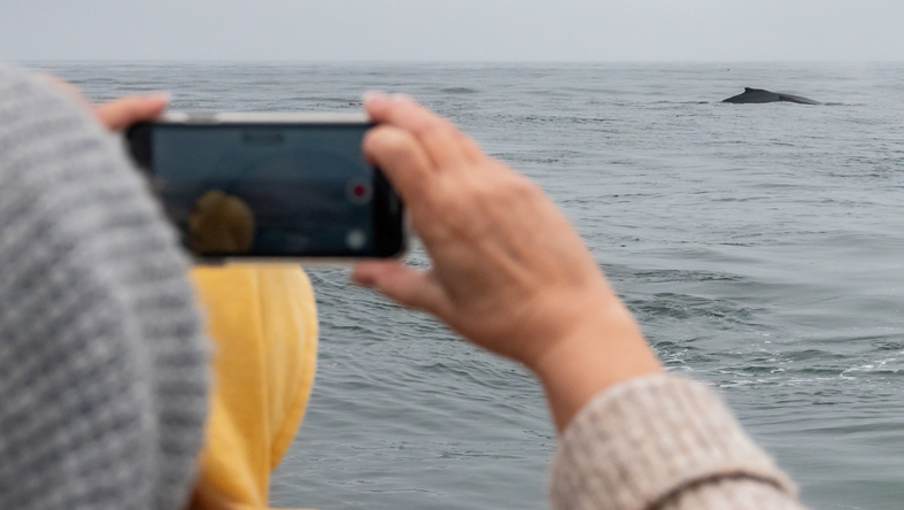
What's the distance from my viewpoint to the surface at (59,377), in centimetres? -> About 61.0 centimetres.
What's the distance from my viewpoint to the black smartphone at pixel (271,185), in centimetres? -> About 84.1 centimetres.
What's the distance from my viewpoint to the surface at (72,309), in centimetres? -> About 60.4 centimetres.
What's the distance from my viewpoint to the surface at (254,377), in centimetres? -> About 89.5 centimetres.
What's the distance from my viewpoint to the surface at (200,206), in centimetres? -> About 81.5 centimetres.
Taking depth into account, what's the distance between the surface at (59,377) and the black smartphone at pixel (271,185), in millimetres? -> About 252 millimetres.
